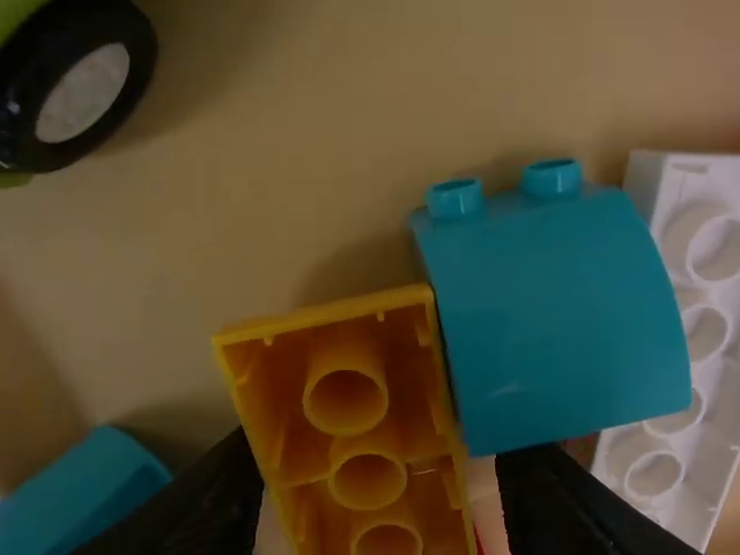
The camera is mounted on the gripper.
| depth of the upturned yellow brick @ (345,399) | 7.3 cm. |
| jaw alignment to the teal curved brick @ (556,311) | Right 2.5 cm, up 4.1 cm. |
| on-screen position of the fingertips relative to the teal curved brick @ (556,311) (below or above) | Below. |
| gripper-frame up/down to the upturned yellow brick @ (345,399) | Up 2.4 cm. |
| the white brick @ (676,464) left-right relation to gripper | Right. |
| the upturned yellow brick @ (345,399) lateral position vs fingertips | Left 0.6 cm. |
